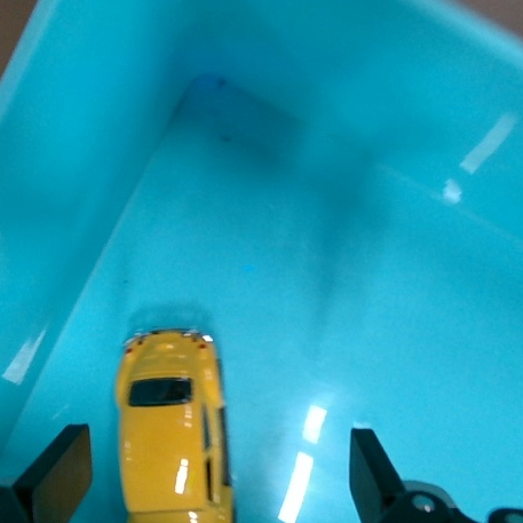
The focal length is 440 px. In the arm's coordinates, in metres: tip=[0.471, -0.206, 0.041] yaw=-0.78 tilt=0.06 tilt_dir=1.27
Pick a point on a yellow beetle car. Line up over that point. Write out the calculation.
Yellow beetle car: pixel (173, 440)
Spot straight below the gripper: (233, 391)
Offset right in the picture ~ -0.022 m
Offset up in the picture ~ -0.006 m
Picture right, in the arm's axes = (cos(yaw), sin(yaw)) = (cos(-0.78), sin(-0.78)) = (0.711, -0.703)
Picture up, in the arm's axes = (-sin(yaw), cos(yaw)) = (0.703, 0.711)
Move = offset right * picture right + offset up * picture up = -0.022 * (0.711, -0.703) + (-0.006) * (0.703, 0.711) = (-0.020, 0.011) m
New position = tip + move = (0.471, -0.206) + (-0.020, 0.011) = (0.451, -0.195) m
Length of the move = sqrt((-0.020)**2 + 0.011**2) = 0.023 m
Lined up to begin with (within 0.02 m)? 0.023 >= 0.02, so no
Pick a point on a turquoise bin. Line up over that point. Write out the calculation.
Turquoise bin: pixel (363, 191)
Spot straight below the gripper: (233, 391)
Offset right in the picture ~ 0.062 m
Offset up in the picture ~ 0.097 m
Picture right, in the arm's axes = (cos(yaw), sin(yaw)) = (cos(-0.78), sin(-0.78)) = (0.711, -0.703)
Picture up, in the arm's axes = (-sin(yaw), cos(yaw)) = (0.703, 0.711)
Move = offset right * picture right + offset up * picture up = 0.062 * (0.711, -0.703) + 0.097 * (0.703, 0.711) = (0.112, 0.025) m
New position = tip + move = (0.471, -0.206) + (0.112, 0.025) = (0.583, -0.181) m
Length of the move = sqrt(0.112**2 + 0.025**2) = 0.115 m
Lined up to begin with (within 0.02 m)? 0.115 >= 0.02, so no
